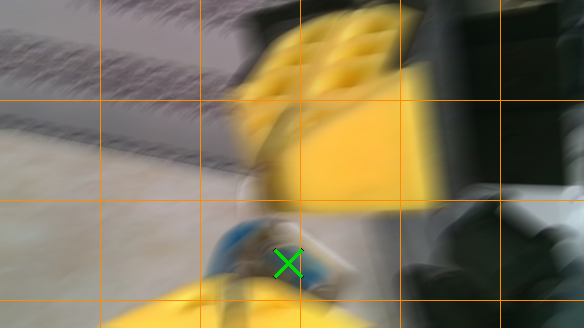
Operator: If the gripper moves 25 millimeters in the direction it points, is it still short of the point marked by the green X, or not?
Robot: no
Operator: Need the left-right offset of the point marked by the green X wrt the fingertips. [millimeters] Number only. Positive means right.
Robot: 12
